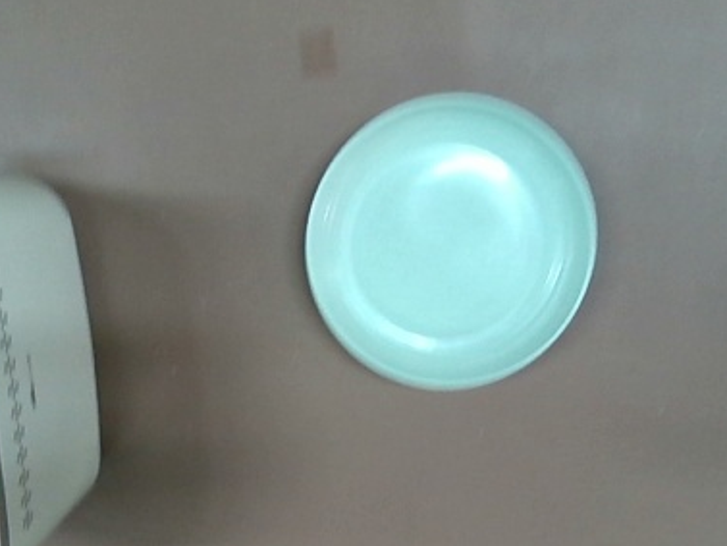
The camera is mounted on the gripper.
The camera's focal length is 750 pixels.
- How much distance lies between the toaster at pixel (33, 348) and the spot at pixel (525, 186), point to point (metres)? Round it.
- Roughly 0.34 m in a straight line.
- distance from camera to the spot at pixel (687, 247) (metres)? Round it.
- Roughly 0.55 m from the viewpoint.
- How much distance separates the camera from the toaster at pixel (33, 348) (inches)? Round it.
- Depth: 17 in.
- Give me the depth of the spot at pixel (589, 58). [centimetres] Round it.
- Roughly 54 cm.
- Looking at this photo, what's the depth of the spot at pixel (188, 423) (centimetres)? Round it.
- Somewhere near 56 cm.
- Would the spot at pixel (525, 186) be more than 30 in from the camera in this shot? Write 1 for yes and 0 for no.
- 0
